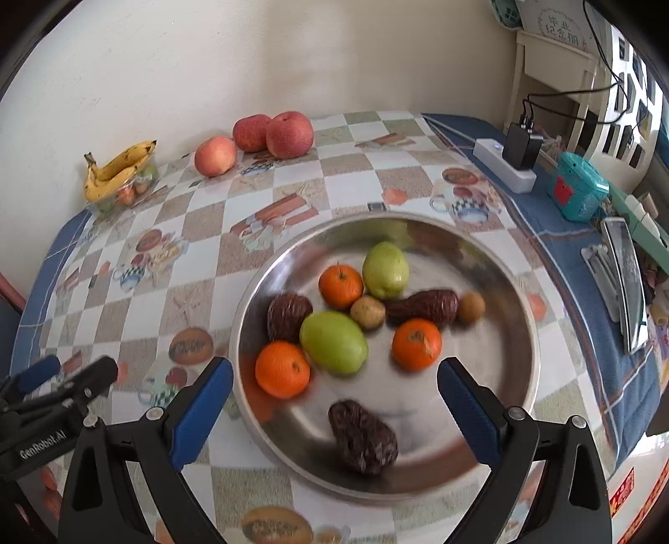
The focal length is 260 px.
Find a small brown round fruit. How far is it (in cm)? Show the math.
Position in the image: (368, 312)
Opposite edges: (356, 301), (380, 324)
Span in pixels = √((380 - 356)² + (324 - 301)²) = 33 px
Physical span ≈ 2.5 cm
Distance = focal length · physical span / span in pixels = 260 · 2.5 / 33 = 19.7 cm
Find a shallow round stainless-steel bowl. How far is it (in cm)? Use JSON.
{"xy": [498, 350], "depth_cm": 17.1}
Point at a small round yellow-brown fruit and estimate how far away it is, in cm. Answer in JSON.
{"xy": [472, 304], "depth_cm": 18.3}
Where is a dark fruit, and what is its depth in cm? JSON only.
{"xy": [366, 442], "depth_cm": 13.1}
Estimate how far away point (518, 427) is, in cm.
5.5
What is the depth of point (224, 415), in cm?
17.3
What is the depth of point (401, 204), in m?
0.27
